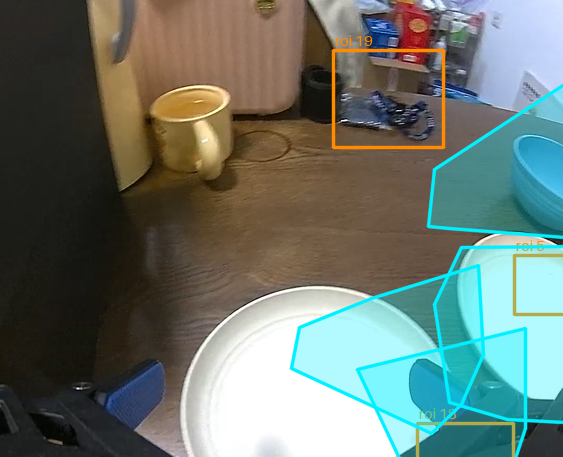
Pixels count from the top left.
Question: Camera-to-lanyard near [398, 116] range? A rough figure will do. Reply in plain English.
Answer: 58 cm from the camera.

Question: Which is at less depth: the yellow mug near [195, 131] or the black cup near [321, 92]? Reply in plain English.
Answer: The yellow mug is nearer the lens.

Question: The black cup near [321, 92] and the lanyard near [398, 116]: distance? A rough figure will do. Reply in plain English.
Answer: I get 13 cm.

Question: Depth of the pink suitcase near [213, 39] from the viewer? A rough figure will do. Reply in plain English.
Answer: Roughly 48 cm from the viewpoint.

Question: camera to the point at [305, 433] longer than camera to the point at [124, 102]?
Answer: No.

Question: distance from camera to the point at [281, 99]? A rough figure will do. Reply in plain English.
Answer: About 55 cm.

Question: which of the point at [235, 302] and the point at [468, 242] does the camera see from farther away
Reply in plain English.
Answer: The point at [468, 242] is the farther one.

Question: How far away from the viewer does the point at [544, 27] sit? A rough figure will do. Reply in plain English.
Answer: I'd estimate 120 cm.

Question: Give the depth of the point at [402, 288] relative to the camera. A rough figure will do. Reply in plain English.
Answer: It's roughly 36 cm from the lens.

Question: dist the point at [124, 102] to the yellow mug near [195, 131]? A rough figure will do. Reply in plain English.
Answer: Roughly 9 cm in a straight line.

